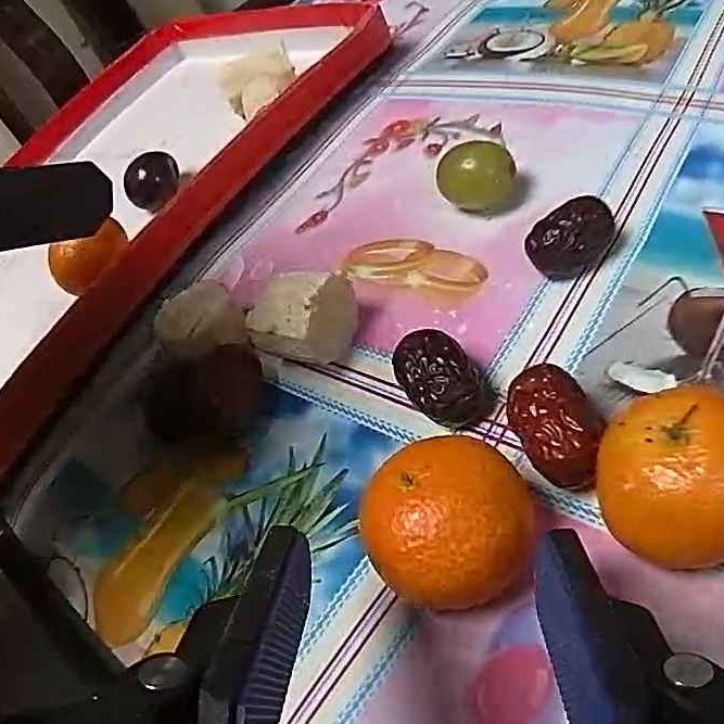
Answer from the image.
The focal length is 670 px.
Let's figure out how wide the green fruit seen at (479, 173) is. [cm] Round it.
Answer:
3
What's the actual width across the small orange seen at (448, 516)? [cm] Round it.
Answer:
3
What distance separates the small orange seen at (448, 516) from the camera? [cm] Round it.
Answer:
12
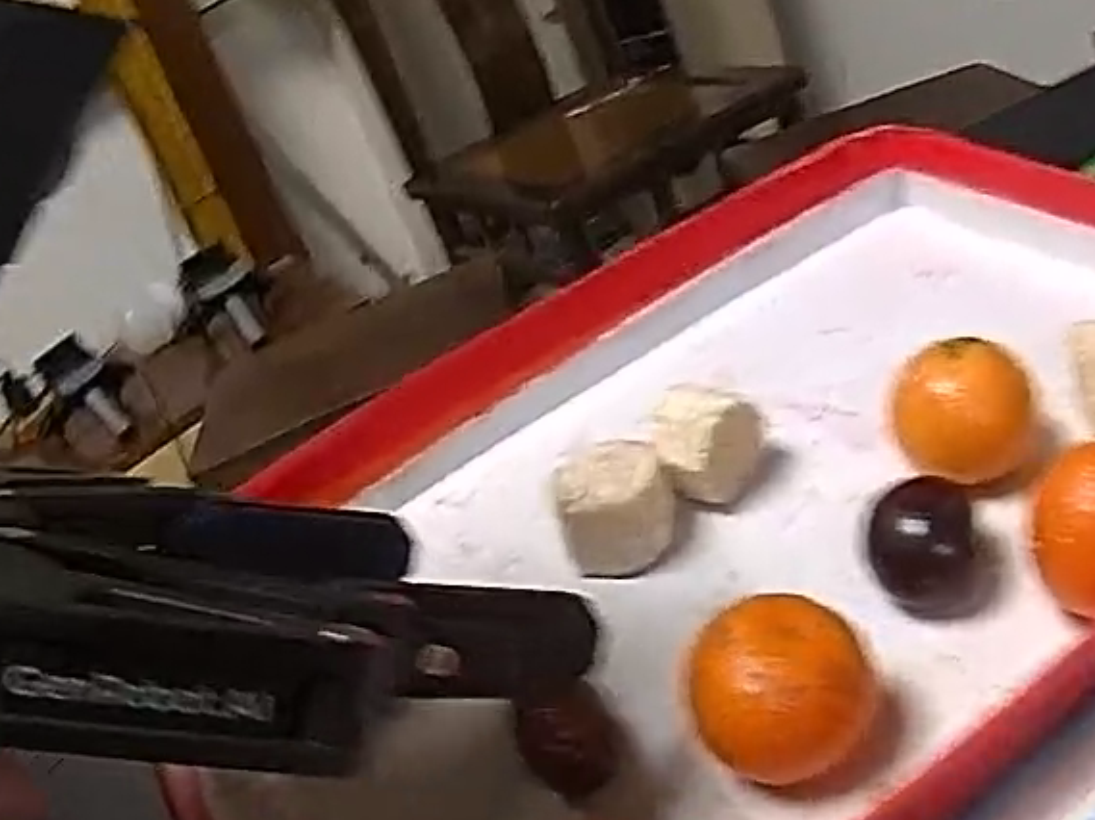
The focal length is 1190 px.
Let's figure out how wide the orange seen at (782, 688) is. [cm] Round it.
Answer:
3
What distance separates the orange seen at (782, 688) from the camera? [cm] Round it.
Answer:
21
